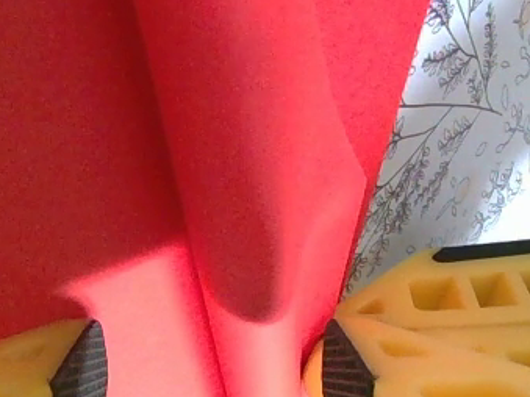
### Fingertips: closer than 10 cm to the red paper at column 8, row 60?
yes

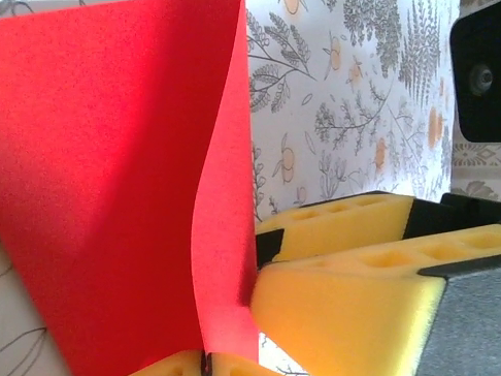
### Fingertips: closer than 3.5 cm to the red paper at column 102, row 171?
no

